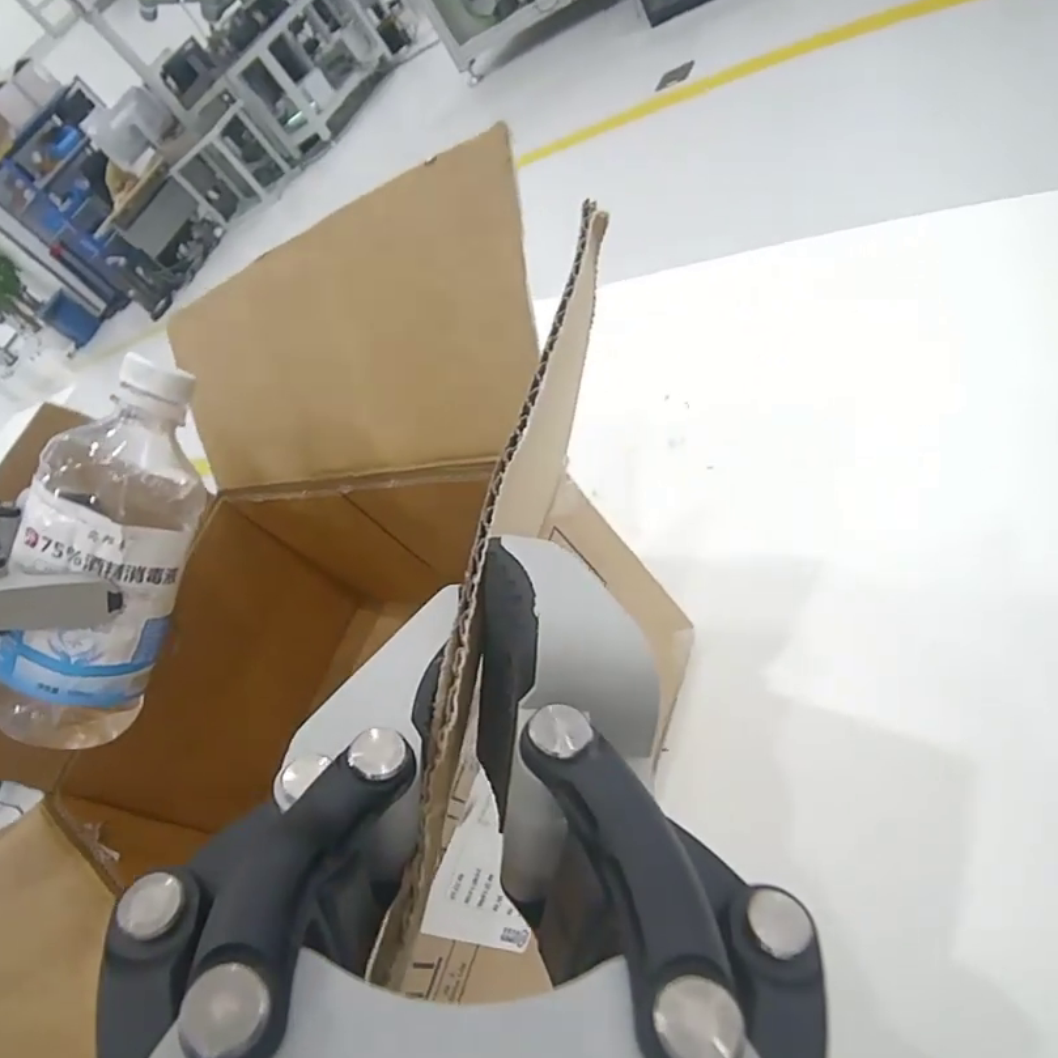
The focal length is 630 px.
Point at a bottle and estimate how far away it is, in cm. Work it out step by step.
Location: (118, 500)
Opposite edges: (39, 745), (157, 367)
Size in pixels = √((157 - 39)² + (745 - 367)²) = 396 px
Physical size ≈ 18.1 cm
Distance from the camera = focal length × physical size / size in pixels = 630 × 18.1 / 396 = 28.8 cm
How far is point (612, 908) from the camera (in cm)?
7.0
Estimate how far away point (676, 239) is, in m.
1.587
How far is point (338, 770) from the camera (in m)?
0.083
